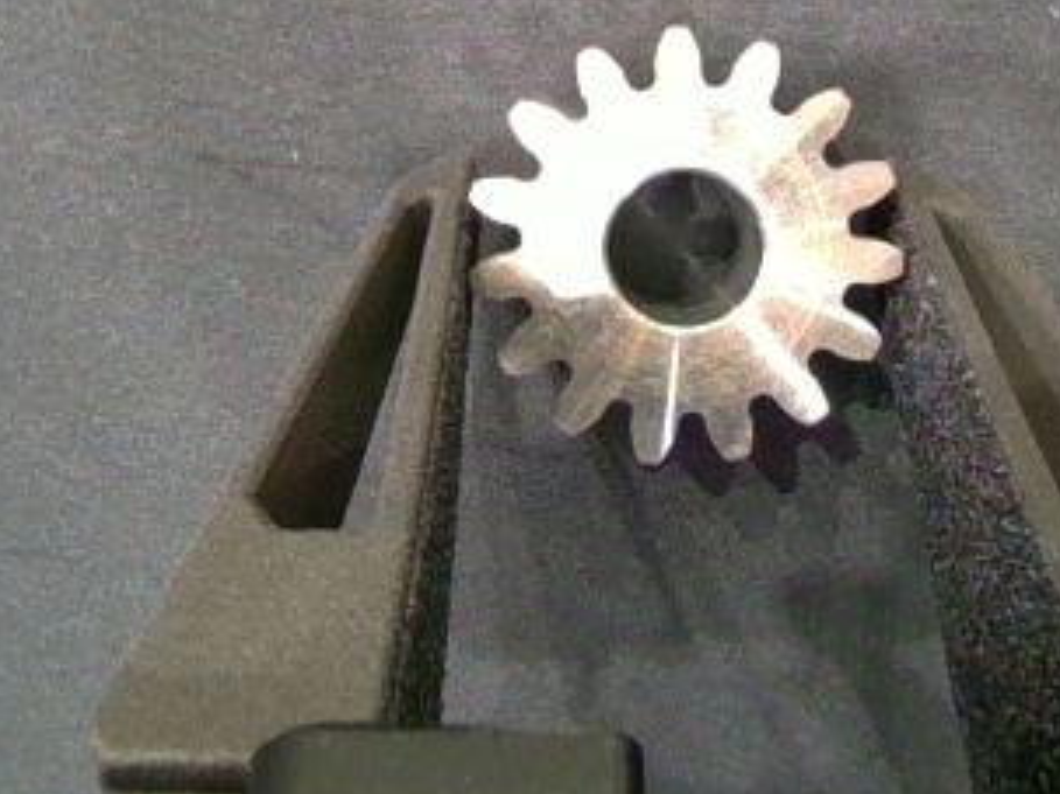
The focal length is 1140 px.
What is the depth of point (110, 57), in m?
0.132
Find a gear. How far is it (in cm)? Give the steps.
Pixel: (683, 267)
Edge pixels: (676, 29), (694, 413)
Span in pixels = √((694 - 676)² + (413 - 29)²) = 384 px
Physical span ≈ 3.9 cm
Depth = focal length × physical span / span in pixels = 1140 × 3.9 / 384 = 11.6 cm
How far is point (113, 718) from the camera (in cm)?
6.5
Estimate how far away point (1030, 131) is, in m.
0.132
